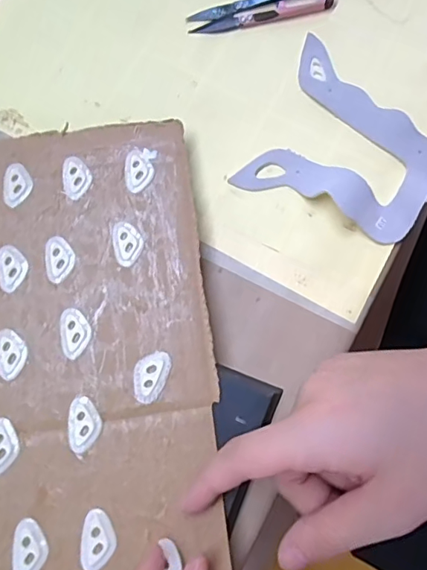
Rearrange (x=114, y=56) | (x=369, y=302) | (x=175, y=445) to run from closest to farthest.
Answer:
(x=175, y=445)
(x=369, y=302)
(x=114, y=56)

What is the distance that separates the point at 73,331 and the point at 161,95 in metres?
0.159

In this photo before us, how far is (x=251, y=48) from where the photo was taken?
31.0 centimetres

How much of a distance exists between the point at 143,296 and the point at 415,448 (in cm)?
15.1

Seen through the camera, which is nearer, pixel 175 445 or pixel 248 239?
pixel 175 445

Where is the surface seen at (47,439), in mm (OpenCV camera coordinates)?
(-84, 77, 271)

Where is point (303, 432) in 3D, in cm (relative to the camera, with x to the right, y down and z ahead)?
(3.8, 6.1, 21.6)

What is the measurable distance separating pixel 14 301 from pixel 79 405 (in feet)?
0.219

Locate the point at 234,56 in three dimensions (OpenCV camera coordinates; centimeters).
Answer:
(1.4, -15.2, 31.0)

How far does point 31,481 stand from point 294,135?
0.795 feet

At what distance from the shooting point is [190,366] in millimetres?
269

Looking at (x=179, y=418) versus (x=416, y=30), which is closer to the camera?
(x=179, y=418)

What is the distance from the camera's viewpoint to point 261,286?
0.297 m

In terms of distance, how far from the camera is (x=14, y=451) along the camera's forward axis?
269mm

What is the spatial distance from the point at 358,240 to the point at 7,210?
207 mm

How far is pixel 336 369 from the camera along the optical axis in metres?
0.243

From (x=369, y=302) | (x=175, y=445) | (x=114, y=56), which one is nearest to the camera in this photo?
(x=175, y=445)

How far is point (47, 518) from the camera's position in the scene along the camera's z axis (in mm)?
263

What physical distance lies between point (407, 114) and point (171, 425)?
0.754ft

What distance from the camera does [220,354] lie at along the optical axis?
0.294 metres

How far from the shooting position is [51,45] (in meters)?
0.326

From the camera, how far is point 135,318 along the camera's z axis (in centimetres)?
27.4

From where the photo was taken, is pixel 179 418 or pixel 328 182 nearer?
pixel 179 418
